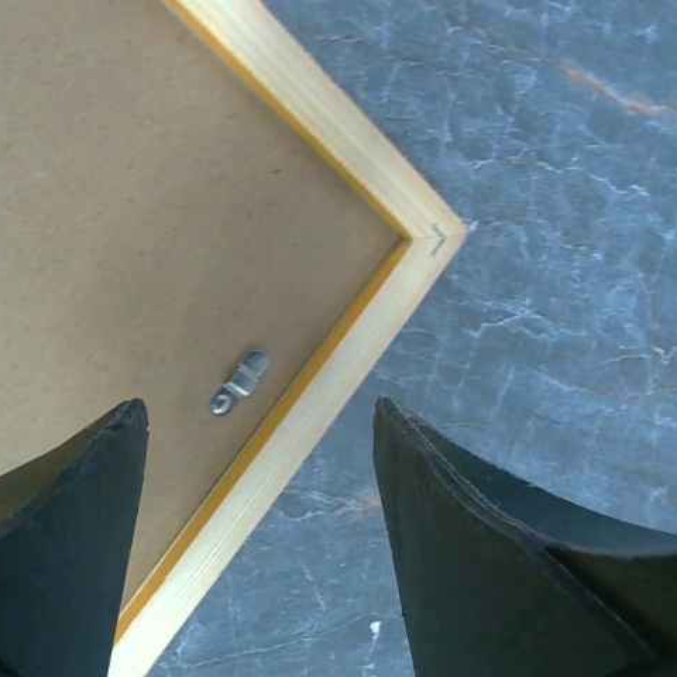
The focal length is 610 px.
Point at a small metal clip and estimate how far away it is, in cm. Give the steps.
Pixel: (234, 388)
Opposite edges: (216, 414), (264, 353)
Apparent span = √((264 − 216)² + (414 − 353)²) = 78 px
Actual span ≈ 2.4 cm
Distance from the camera = focal length × actual span ÷ apparent span = 610 × 2.4 ÷ 78 = 18.8 cm
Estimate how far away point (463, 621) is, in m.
0.083
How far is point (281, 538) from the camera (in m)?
0.212
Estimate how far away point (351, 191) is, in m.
0.189
